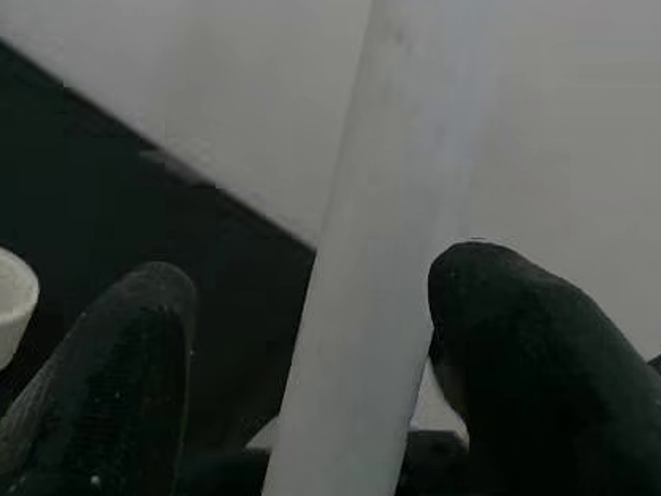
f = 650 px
Depth reading at the spot at x=555, y=286? Answer in inches. Roughly is fine.

3

What depth would a depth sensor at the camera report for the spot at x=420, y=86? Answer in inches. Roughly is fine.

5

Between the spot at x=531, y=381 and the leg at pixel x=393, y=246, what's closest to the camera?

spot at x=531, y=381

